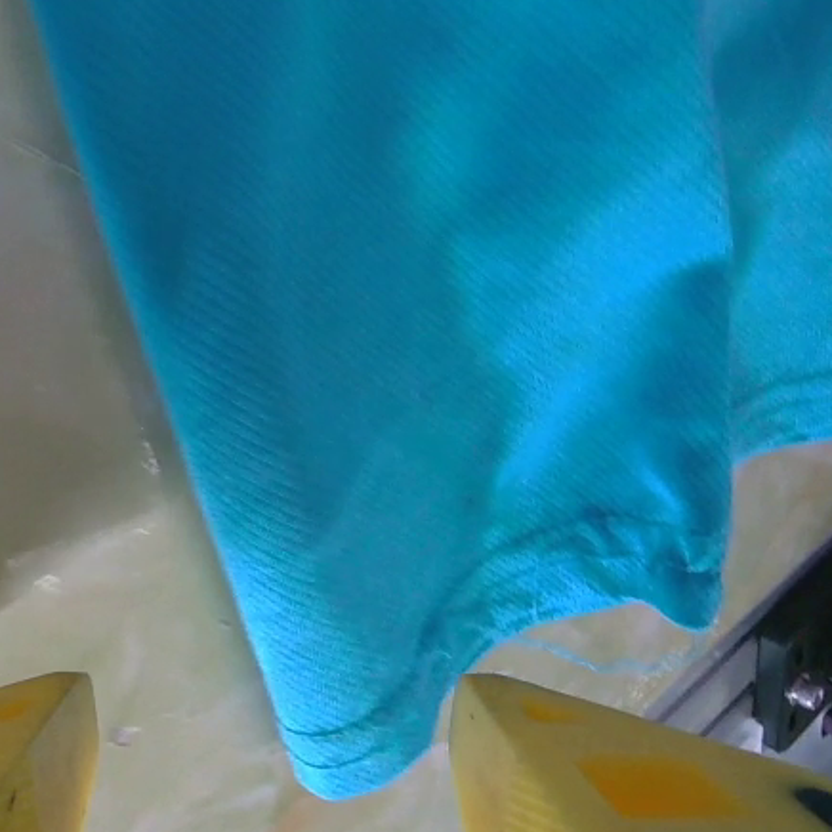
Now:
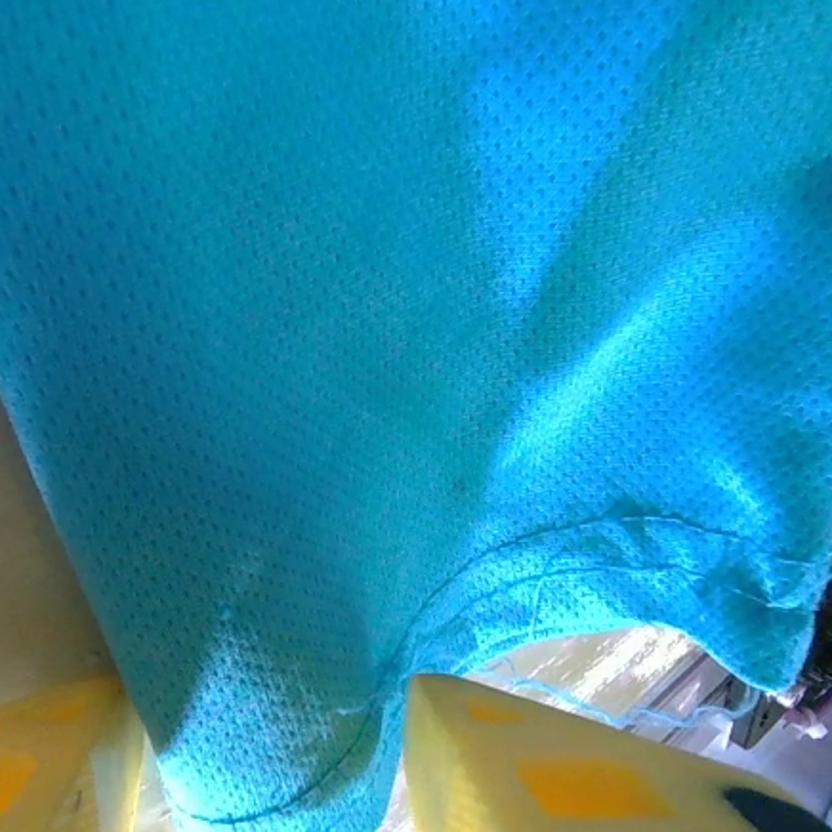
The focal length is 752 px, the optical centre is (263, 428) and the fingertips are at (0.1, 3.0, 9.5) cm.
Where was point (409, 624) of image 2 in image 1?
[440, 603]
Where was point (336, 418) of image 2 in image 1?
[379, 457]
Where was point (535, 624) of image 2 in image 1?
[537, 606]
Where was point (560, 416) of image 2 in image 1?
[536, 449]
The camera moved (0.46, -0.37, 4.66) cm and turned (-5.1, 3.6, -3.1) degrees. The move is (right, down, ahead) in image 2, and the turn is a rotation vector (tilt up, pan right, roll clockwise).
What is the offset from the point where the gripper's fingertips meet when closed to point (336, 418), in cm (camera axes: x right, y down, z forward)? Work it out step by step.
In image 1: (379, 457)
Lens distortion: small, but there's too little parallax to triangulate reliably
Estimated depth ~ 8.7 cm
Right of the camera = (x - centre x) * depth / focal length = (336 - 263) * 8.7 / 752 = 0.8 cm
Down from the camera = (y - centre y) * depth / focal length = (418 - 428) * 8.7 / 752 = -0.1 cm
Offset = (right, down, depth) - fingertips = (0.8, -0.1, 8.7) - (0.1, 3.0, 9.5) = (0.7, -3.1, -0.8) cm
If I closed now, would that point be between the fingertips? no
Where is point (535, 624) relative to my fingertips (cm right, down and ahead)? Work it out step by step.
In image 1: (537, 606)
Lens distortion: small
Without the rotation = (537, 606) rotated by (5.1, -3.6, 3.1) degrees = (473, 546)
Parallax in y = 546 - 624 = -78 px
Pixels from centre = 546 - 428 = 118 px
Depth = (focal length * move down - pixels from centre * move ahead) / parallax = (752 * (-0.37) - 118 * 4.66) / (-78) = (-278.24 - 549.88) / (-78) = -828.12 / (-78) = 10.6 cm
Right of the camera = (x - centre x) * depth / focal length = (535 - 263) * 10.6 / 752 = 3.8 cm
Down from the camera = (y - centre y) * depth / focal length = (624 - 428) * 10.6 / 752 = 2.8 cm
Offset = (right, down, depth) - fingertips = (3.8, 2.8, 10.6) - (0.1, 3.0, 9.5) = (3.7, -0.2, 1.1) cm
If I closed now, would that point be between the fingertips? maybe
